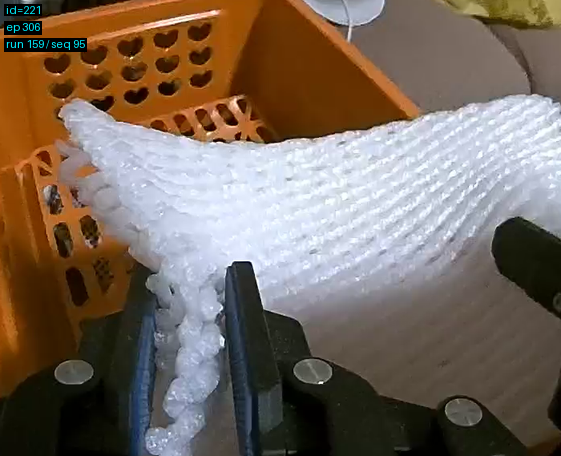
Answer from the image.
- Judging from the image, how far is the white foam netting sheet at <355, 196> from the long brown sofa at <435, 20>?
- About 25.2 inches
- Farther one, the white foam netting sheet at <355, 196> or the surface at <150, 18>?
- The surface at <150, 18>
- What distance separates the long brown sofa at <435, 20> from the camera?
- About 26.7 inches
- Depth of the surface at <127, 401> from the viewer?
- About 2.9 inches
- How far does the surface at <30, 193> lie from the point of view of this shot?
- About 11.2 inches
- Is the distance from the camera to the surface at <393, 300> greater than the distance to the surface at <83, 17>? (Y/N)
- N
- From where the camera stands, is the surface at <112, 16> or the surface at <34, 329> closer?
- The surface at <34, 329>
